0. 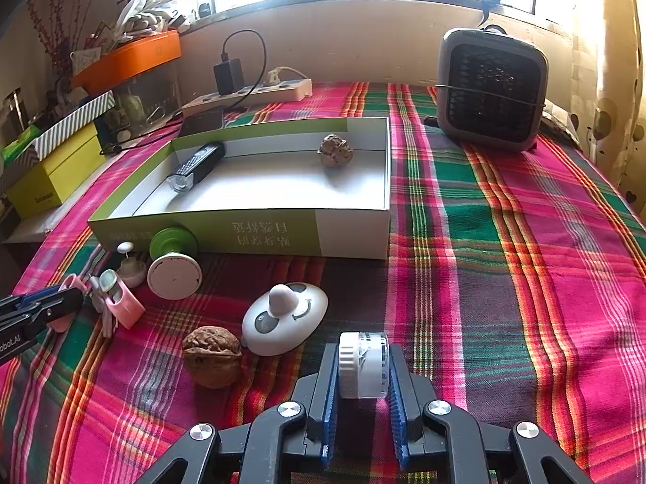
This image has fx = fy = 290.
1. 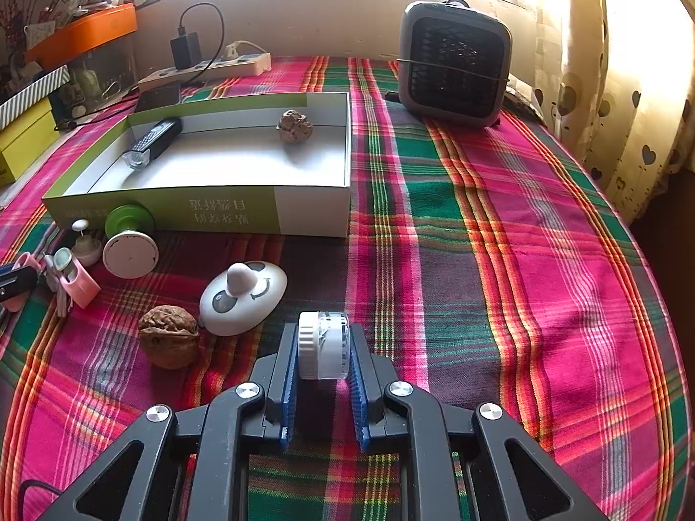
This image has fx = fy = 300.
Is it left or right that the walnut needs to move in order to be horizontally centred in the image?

Right

